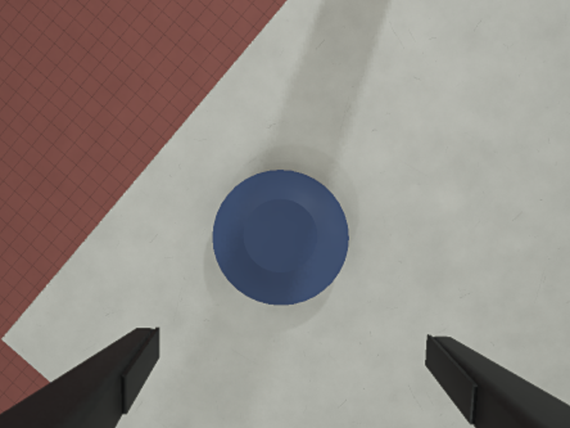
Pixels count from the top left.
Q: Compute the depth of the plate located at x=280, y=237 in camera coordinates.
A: Approx. 414 mm
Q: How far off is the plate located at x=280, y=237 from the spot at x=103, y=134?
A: Approx. 988 mm
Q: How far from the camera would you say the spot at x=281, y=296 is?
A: Approx. 411 mm
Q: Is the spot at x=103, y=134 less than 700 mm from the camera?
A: No
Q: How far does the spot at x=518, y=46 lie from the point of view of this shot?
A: Approx. 395 mm
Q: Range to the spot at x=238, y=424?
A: Approx. 446 mm
